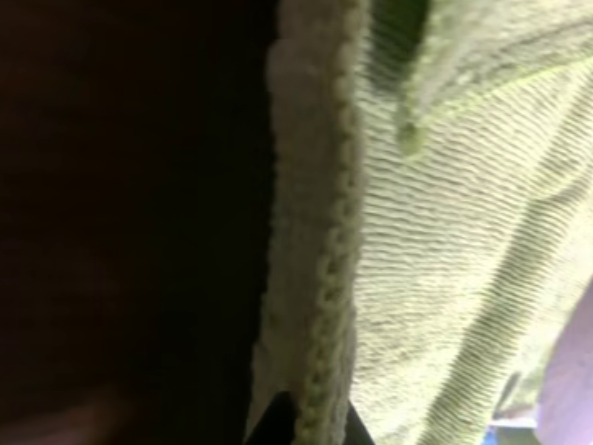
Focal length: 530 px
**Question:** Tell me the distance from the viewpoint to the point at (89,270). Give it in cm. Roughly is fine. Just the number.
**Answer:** 7

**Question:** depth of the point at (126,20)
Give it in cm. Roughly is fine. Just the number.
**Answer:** 6

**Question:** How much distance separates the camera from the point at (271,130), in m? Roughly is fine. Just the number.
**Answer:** 0.09

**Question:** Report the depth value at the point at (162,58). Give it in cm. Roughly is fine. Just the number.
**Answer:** 7

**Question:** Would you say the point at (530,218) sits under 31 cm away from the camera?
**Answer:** yes

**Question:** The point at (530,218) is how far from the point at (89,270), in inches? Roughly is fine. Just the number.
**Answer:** 6

